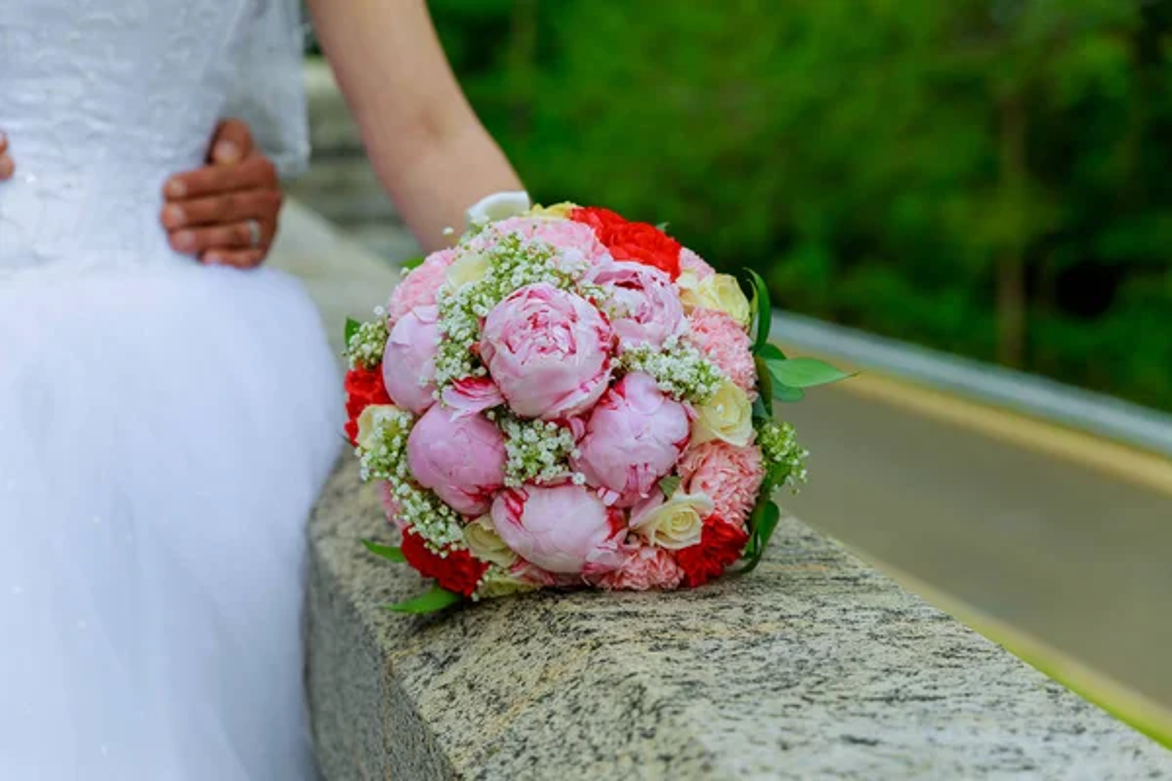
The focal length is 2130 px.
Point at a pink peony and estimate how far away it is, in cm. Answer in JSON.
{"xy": [547, 352], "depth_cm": 120.6}
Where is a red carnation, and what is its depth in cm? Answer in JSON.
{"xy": [631, 239], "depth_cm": 132.9}
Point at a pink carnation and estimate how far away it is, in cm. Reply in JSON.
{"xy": [549, 235], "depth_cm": 129.7}
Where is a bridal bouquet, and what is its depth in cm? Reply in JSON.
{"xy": [573, 411], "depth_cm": 123.1}
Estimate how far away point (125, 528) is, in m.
1.348
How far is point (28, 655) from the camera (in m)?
1.248
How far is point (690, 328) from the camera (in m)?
1.280
